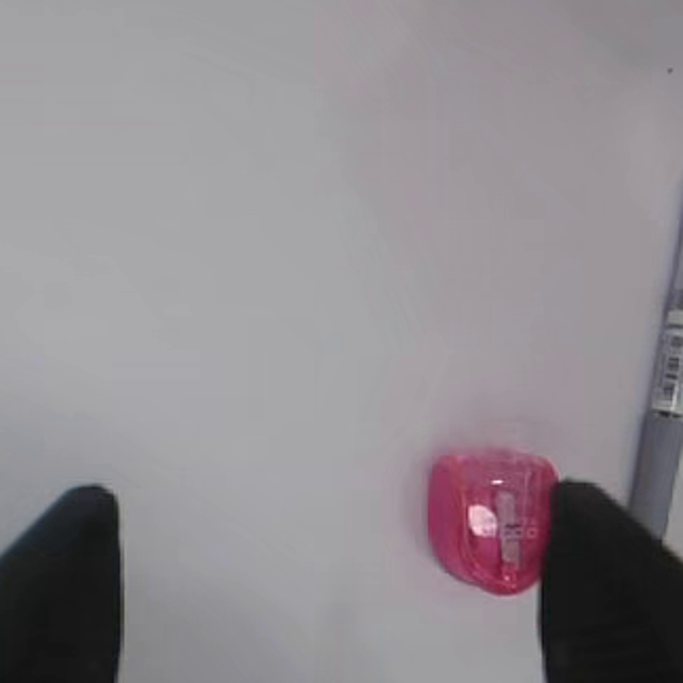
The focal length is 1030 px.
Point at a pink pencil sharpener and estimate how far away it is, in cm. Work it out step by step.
Position in the image: (490, 498)
Endpoints: (477, 584), (498, 453)
Size in pixels = √((498 − 477)² + (584 − 453)²) = 133 px
Actual size ≈ 3.9 cm
Depth = focal length × actual size / size in pixels = 1030 × 3.9 / 133 = 30.2 cm
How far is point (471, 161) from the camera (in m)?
0.329
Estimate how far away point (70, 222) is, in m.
0.287
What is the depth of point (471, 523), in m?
0.300
